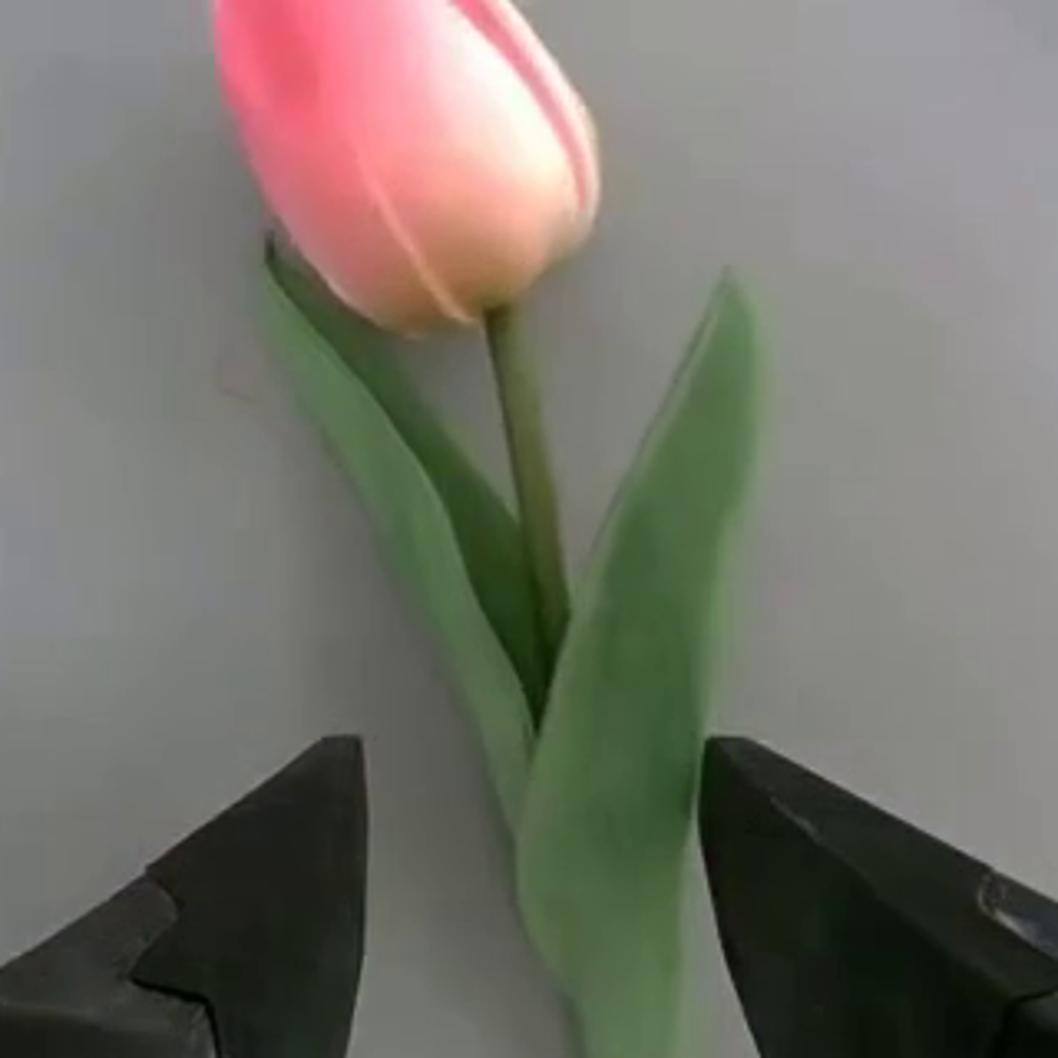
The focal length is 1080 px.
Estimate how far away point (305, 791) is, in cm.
9.1
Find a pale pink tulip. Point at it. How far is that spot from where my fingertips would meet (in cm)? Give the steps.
Where the fingertips would meet: at (536, 793), depth ~ 11.0 cm
Pale pink tulip: at (411, 150), depth ~ 10.1 cm
Forward = object depth - fingertip depth = 10.1 - 11.0 = -0.9 cm
Right of the fingertips ~ -1.2 cm
Down from the fingertips ~ -6.2 cm
Total distance = sqrt(forward**2 + right**2 + down**2) = sqrt((-0.9)**2 + (-1.2)**2 + (-6.2)**2) = 6.4 cm
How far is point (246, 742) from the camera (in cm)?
12.6
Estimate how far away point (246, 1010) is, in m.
0.06
